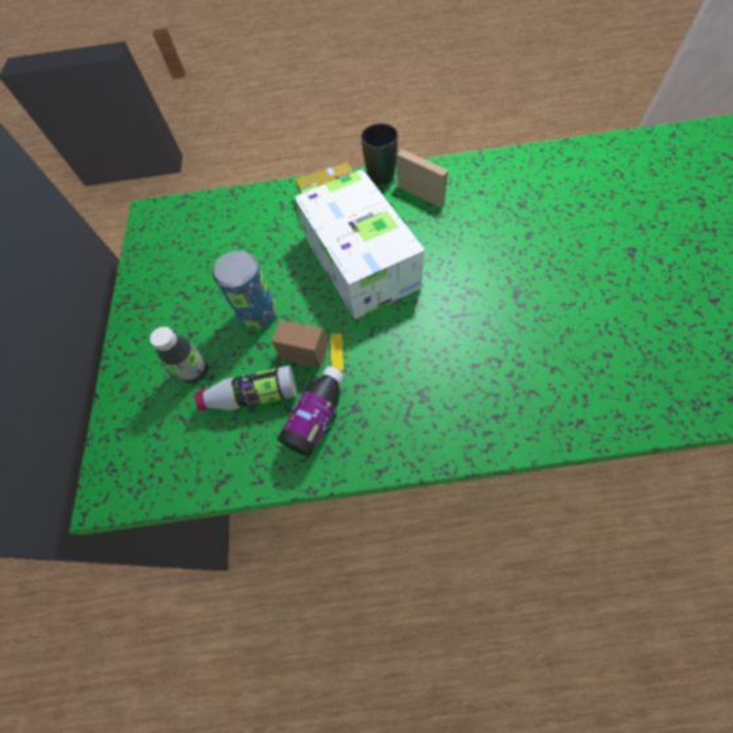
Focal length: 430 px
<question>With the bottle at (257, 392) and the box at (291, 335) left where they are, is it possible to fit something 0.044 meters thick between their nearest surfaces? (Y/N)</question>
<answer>N</answer>
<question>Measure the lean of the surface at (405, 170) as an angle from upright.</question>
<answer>roughly 0 deg</answer>
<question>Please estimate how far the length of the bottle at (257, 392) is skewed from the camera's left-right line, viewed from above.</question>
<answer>roughly 12 deg</answer>
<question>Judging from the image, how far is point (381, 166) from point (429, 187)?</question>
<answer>roughly 0.100 meters</answer>
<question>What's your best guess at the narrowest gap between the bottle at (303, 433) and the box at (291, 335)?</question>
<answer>roughly 0.020 meters</answer>
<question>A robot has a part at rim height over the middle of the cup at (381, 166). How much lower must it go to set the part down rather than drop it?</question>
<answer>roughly 0.085 meters</answer>
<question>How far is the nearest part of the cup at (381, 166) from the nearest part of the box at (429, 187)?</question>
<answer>roughly 0.009 meters</answer>
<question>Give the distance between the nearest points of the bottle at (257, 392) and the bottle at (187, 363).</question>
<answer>roughly 0.031 meters</answer>
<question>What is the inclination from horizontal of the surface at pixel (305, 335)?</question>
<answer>roughly 0 deg</answer>
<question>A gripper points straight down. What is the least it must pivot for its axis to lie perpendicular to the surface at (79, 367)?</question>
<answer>roughly 90 deg</answer>
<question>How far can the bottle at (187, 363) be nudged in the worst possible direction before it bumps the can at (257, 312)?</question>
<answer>roughly 0.082 meters</answer>
